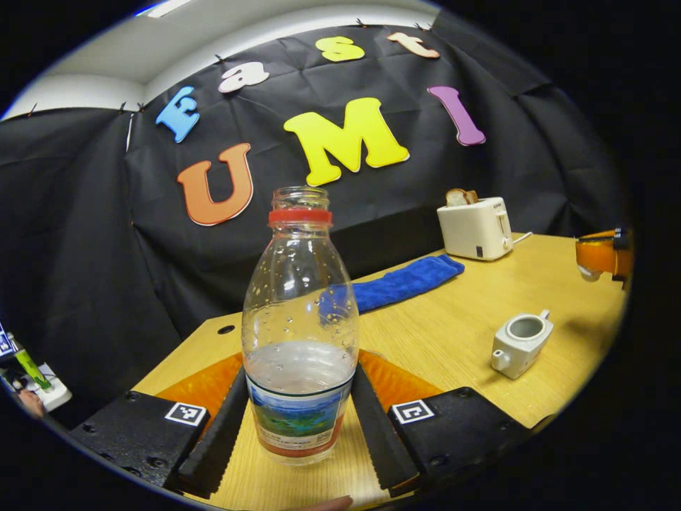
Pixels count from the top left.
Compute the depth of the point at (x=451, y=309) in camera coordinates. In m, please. 0.332 meters.
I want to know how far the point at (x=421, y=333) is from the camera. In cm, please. 29.5 centimeters.
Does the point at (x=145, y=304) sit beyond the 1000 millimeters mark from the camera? No.
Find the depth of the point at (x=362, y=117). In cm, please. 54.4 centimeters.
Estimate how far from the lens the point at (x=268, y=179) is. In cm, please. 57.8 centimeters.
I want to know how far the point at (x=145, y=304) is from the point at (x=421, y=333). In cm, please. 75.2 centimeters.
